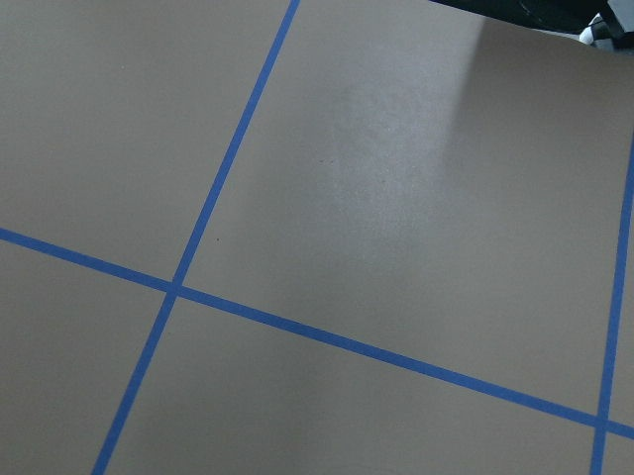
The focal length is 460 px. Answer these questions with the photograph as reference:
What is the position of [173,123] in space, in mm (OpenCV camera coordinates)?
(-149, -117, 472)

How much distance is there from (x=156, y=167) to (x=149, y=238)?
74mm

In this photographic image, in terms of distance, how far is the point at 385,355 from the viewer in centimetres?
41.3

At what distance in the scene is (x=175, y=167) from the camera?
0.458 m

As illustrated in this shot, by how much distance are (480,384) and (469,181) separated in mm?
197

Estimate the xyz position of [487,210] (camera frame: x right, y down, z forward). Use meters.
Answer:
(0.170, -0.026, 0.458)

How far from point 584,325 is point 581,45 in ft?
1.049

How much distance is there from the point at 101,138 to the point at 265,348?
0.270 m

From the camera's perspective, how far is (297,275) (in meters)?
0.432

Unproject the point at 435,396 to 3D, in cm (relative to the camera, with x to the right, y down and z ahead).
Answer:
(10.4, 14.2, 40.5)

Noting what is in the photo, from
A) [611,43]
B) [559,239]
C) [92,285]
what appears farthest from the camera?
[611,43]

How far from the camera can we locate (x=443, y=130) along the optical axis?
1.583ft

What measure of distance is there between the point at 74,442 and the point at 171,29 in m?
0.423

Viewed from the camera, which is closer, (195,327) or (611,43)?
(195,327)

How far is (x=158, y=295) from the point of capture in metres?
0.421

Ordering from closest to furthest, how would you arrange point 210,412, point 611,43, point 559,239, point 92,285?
point 210,412 < point 92,285 < point 559,239 < point 611,43

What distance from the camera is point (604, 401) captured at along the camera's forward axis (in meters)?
0.409

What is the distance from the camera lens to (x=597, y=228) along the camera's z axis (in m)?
0.457

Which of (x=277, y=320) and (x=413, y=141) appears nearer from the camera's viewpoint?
(x=277, y=320)

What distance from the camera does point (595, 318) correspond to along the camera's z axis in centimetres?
43.0

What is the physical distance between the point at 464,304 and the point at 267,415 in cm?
20.5

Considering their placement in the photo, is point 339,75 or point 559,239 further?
point 339,75

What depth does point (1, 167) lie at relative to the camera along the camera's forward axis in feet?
1.479
